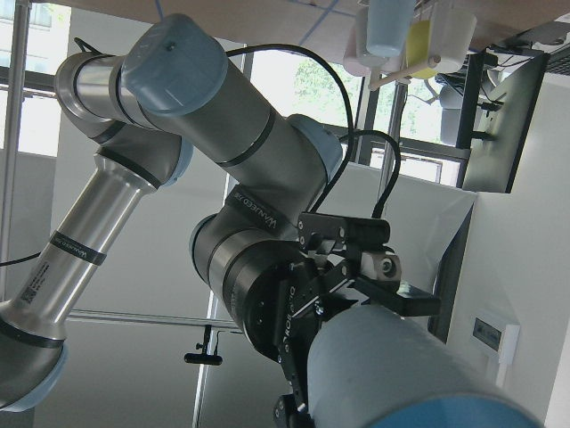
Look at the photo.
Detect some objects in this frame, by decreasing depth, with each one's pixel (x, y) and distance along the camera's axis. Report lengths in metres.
1. white wall control box: [495, 335], 2.508 m
2. black monitor: [499, 141], 1.064 m
3. white cup: [394, 64], 0.871 m
4. yellow cup: [418, 40], 0.740 m
5. white cup: [451, 29], 0.678 m

